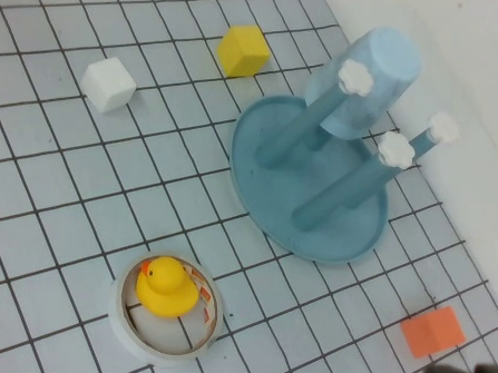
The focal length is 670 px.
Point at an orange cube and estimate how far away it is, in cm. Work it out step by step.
Location: (432, 333)
Endpoints: (406, 341), (459, 323)
Apparent span = sqrt((459 - 406)**2 + (341 - 323)**2) = 56 px
True span ~ 5.2 cm
Distance from the camera = focal length * true span / apparent span = 670 * 5.2 / 56 = 62.2 cm
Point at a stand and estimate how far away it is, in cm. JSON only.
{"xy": [313, 215], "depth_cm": 62.2}
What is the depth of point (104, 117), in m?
0.60
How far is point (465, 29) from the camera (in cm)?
69.5
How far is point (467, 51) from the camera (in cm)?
70.0
